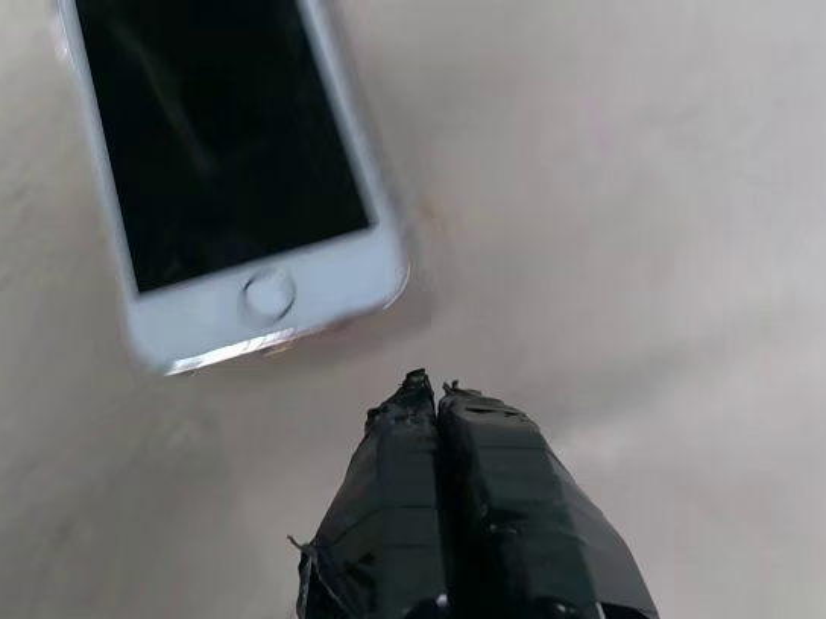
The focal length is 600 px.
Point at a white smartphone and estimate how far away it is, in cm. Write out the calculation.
Pixel: (255, 228)
Edge pixels: (101, 190), (365, 132)
Size in pixels = √((365 − 101)² + (190 − 132)²) = 270 px
Actual size ≈ 5.6 cm
Depth = focal length × actual size / size in pixels = 600 × 5.6 / 270 = 12.4 cm
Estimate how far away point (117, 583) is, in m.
0.12
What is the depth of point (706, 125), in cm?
13.9
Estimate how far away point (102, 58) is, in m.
0.13
